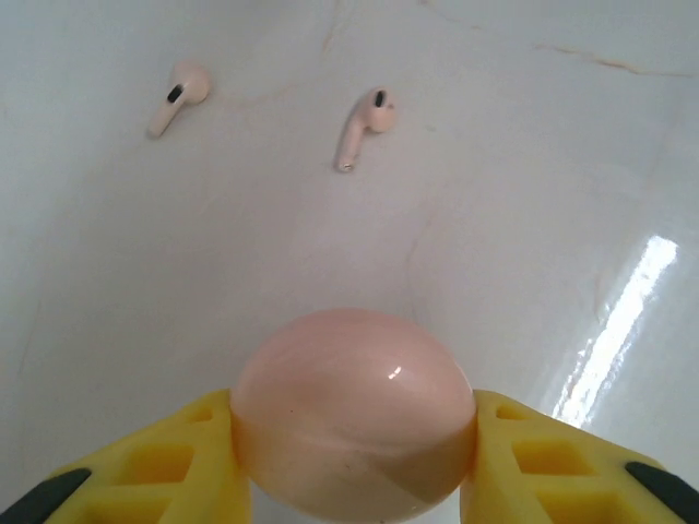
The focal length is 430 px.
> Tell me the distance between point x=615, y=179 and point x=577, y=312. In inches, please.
approx 2.0 inches
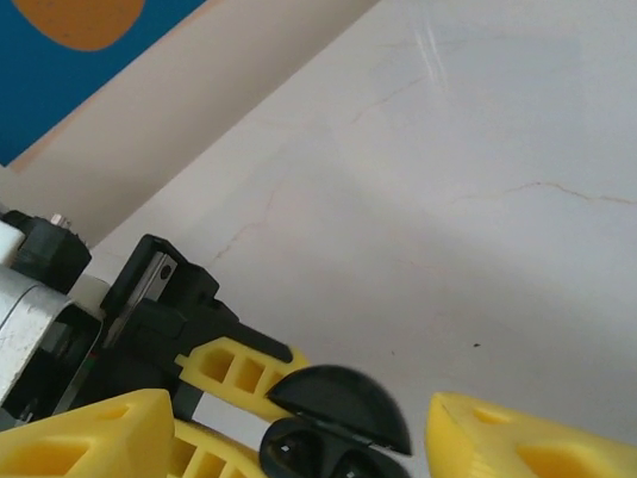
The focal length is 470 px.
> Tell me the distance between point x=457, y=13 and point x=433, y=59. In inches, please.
approx 3.4 inches
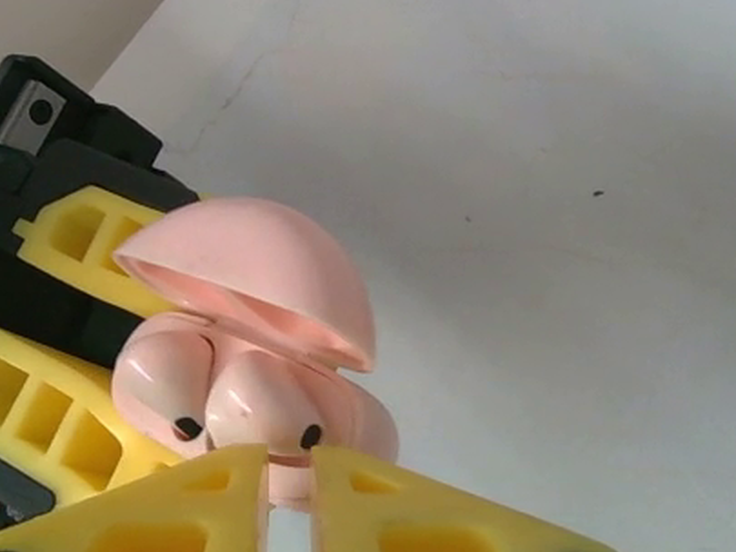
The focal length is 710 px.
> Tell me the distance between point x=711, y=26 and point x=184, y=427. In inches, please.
approx 10.6 inches
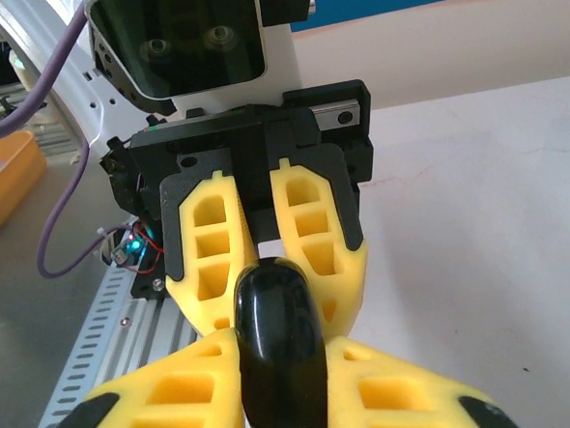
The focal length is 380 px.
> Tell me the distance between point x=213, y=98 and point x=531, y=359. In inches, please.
approx 12.1 inches
